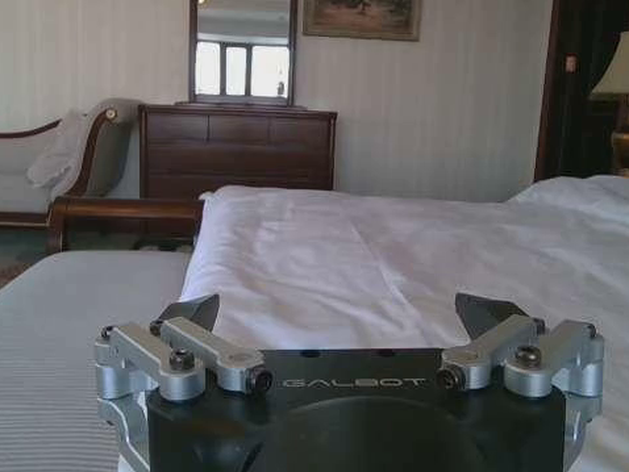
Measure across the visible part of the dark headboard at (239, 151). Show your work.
Actual size ≈ 112.2 cm
Opposite edges: (141, 151), (333, 151)
Size in pixels = 333 - 141 = 192 px
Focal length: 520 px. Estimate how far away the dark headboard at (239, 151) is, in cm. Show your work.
Distance from the camera = focal length · actual size / size in pixels = 520 · 112.2 / 192 = 303.9 cm
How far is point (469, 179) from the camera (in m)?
3.740
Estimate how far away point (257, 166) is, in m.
3.069
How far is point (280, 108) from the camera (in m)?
3.236
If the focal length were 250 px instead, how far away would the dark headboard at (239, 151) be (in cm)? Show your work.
Distance from the camera = focal length · actual size / size in pixels = 250 · 112.2 / 192 = 146.1 cm
